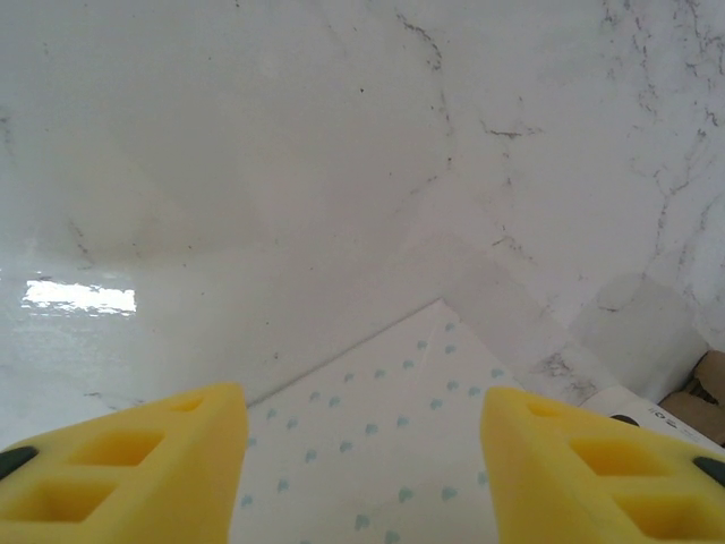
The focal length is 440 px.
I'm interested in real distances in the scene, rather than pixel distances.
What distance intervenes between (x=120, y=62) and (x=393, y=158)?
69 mm

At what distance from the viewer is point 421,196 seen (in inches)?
5.32

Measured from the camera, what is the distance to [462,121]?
0.128m

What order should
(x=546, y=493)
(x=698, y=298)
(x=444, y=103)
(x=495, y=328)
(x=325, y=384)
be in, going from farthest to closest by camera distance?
1. (x=698, y=298)
2. (x=495, y=328)
3. (x=325, y=384)
4. (x=444, y=103)
5. (x=546, y=493)

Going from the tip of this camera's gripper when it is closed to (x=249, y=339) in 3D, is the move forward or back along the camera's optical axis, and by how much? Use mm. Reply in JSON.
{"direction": "forward", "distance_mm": 39}

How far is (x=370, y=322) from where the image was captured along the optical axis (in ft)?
0.499

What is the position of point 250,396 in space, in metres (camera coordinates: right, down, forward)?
(-0.036, 0.041, 0.145)

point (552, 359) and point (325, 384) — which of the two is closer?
point (325, 384)

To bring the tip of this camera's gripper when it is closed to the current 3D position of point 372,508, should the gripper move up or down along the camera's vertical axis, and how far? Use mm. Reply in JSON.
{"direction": "down", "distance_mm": 42}

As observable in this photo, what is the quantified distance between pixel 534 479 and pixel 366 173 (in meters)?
0.085

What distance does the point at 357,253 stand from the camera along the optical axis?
13.5cm

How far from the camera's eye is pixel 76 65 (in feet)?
0.278

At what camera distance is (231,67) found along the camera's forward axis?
9.6 centimetres

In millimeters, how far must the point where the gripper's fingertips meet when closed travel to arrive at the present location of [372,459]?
52

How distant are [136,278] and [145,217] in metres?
0.017

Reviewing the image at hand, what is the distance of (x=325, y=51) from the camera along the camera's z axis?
10.3 centimetres

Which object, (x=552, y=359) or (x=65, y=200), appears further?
(x=552, y=359)

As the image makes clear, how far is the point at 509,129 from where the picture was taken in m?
0.137

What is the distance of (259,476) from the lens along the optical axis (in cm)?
13.9

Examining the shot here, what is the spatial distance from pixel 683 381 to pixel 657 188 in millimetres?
194

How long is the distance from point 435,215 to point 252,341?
0.069 metres

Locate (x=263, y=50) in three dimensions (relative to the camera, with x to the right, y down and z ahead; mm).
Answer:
(-21, -49, 97)

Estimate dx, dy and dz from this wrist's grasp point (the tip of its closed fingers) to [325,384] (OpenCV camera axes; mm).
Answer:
(-13, 9, 54)

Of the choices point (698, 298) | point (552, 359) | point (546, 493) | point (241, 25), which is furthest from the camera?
point (698, 298)

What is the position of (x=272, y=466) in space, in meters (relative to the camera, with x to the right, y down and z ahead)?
(-0.028, 0.062, 0.140)

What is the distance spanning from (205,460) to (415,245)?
9.2 centimetres

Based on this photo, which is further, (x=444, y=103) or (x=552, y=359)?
(x=552, y=359)
